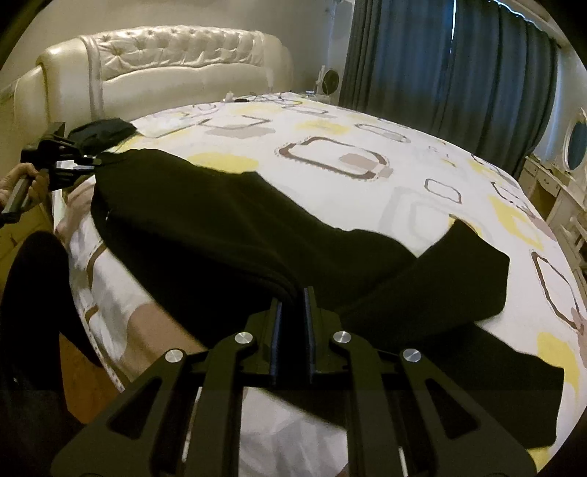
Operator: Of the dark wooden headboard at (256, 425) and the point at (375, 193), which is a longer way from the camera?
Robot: No dark wooden headboard in view, so I can't say.
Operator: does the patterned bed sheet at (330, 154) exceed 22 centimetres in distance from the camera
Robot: Yes.
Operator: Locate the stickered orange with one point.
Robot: I can't find the stickered orange in this picture.
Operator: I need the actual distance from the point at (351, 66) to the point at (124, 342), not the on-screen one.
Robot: 336.8 centimetres.
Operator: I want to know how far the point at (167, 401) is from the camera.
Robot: 4.4 centimetres.
